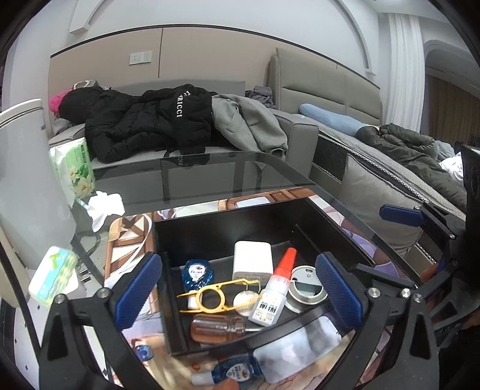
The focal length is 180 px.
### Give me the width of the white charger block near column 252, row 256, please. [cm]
Somewhere near 4.1 centimeters.

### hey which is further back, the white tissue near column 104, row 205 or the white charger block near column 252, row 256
Probably the white tissue.

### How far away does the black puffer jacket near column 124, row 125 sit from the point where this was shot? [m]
Roughly 0.652 meters.

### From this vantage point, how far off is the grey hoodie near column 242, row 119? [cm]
I'd estimate 83.4 centimeters.

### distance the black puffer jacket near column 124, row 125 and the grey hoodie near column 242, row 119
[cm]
Close to 55.9 centimeters.

